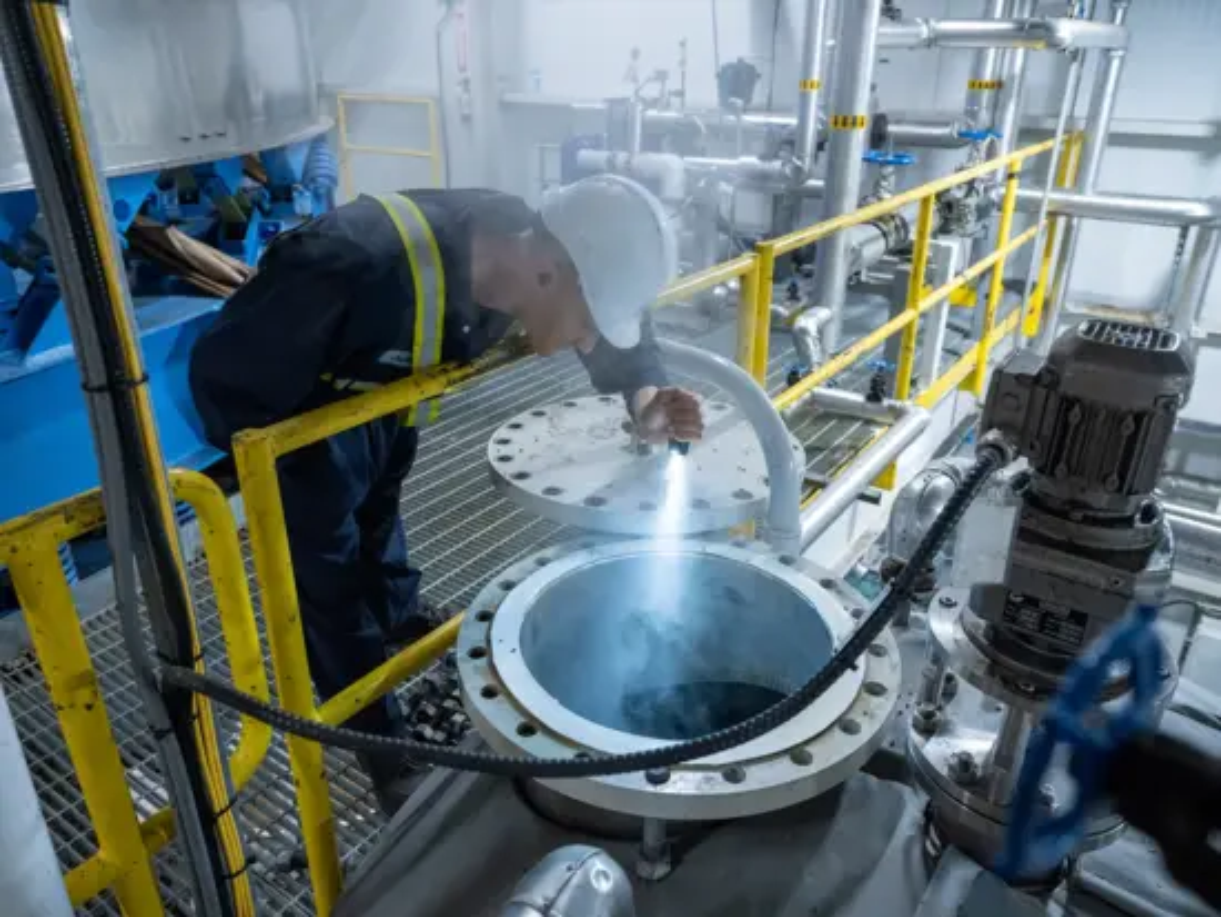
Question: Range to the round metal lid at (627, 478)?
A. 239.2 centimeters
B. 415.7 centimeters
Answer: A

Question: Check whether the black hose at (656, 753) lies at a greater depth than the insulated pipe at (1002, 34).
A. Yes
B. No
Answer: B

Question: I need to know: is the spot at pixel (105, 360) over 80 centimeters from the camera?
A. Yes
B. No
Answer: A

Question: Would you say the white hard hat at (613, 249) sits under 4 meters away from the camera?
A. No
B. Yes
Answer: B

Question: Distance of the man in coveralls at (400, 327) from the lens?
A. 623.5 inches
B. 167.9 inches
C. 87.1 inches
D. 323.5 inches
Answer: C

